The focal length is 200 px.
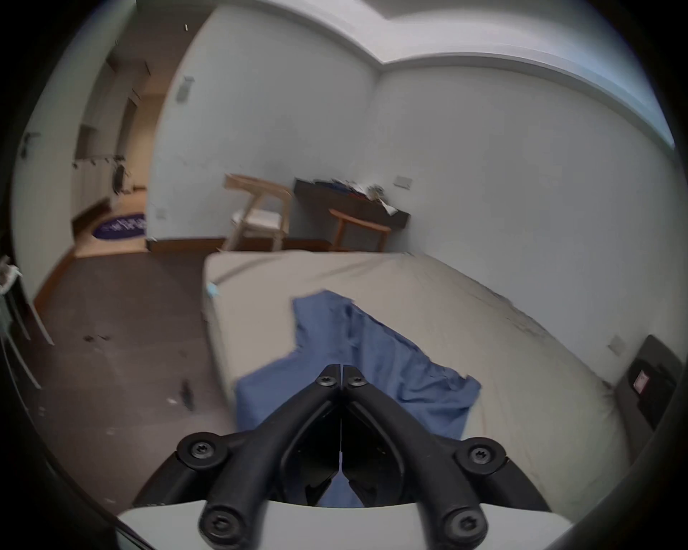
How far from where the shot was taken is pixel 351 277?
0.704 m

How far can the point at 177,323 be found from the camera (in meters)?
0.850

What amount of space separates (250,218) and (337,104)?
1575mm

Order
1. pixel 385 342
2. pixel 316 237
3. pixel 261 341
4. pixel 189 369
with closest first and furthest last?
pixel 261 341
pixel 385 342
pixel 189 369
pixel 316 237

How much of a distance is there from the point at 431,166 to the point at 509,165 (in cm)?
64.6

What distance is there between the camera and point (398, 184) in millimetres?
1714

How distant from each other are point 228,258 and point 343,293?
1.199 feet

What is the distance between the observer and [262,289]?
482mm

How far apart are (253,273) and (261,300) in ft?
0.424

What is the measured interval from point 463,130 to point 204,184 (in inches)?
85.53

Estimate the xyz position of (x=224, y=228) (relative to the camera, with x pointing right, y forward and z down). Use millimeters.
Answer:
(-1103, 1635, -437)

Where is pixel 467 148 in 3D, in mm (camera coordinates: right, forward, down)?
(960, 1206, -999)

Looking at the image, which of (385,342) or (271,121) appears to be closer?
(385,342)

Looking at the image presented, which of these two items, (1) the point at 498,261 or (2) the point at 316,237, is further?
(2) the point at 316,237

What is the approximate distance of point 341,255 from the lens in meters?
0.882

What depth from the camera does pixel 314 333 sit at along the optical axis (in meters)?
0.394

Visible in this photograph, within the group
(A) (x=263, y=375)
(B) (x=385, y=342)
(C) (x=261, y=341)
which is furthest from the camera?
(B) (x=385, y=342)

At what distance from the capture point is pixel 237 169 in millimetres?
1455

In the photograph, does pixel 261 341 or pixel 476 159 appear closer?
pixel 261 341

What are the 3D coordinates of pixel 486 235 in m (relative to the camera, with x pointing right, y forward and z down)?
(1.019, 1.221, -0.291)

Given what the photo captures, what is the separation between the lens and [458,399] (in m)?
0.324

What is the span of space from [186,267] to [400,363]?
165.3cm

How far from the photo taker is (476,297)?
95.7 cm
